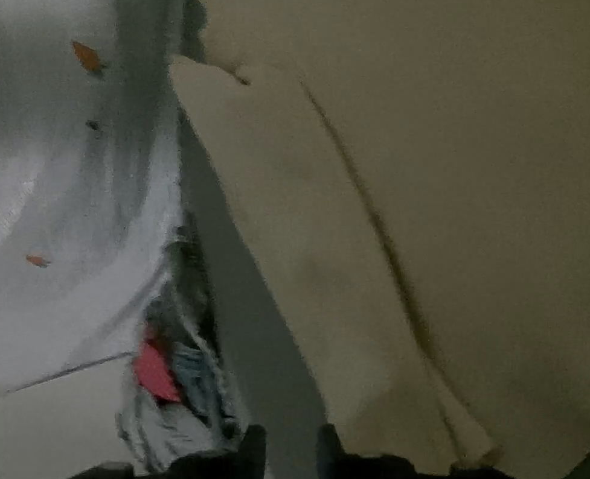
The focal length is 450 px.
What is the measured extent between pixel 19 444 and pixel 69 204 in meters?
0.61

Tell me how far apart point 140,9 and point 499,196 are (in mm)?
580

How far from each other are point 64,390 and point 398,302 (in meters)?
1.06

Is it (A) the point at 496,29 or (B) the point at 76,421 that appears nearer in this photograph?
(A) the point at 496,29

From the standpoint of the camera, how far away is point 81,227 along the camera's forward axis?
0.79 metres

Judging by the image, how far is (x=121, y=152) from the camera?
0.71m

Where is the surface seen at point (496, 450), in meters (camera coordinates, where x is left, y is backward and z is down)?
(-0.074, -0.138, 0.073)

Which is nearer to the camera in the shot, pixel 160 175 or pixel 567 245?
pixel 567 245

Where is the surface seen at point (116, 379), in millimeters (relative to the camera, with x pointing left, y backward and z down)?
(440, -1003, 331)

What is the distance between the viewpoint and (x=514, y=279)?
0.13 meters

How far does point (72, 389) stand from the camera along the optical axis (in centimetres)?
98.5

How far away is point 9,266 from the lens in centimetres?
77.8

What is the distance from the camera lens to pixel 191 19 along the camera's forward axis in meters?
0.55

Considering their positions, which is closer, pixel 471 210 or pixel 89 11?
pixel 471 210

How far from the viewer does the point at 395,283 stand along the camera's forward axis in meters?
0.19

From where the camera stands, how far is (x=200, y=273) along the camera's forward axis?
705mm

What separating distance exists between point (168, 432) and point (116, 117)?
524 mm

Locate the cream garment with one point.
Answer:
[495,209]
